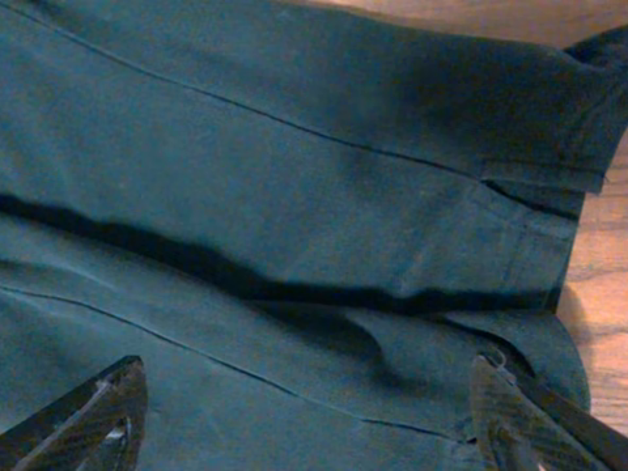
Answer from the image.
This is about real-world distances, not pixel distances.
<question>Please give distance of point (419, 298) from point (251, 164).</question>
<answer>Estimated: 3.8 inches.</answer>
<question>Let me know the depth of point (140, 323).</question>
<answer>Roughly 8.1 inches.</answer>
<question>Estimate the distance between the camera and point (60, 35).</question>
<answer>Estimated at 8.3 inches.</answer>
<question>camera to point (251, 164) distance pls</question>
<answer>I'd say 7.8 inches.</answer>
<question>please estimate depth for point (412, 355)</question>
<answer>The depth is 6.8 inches.</answer>
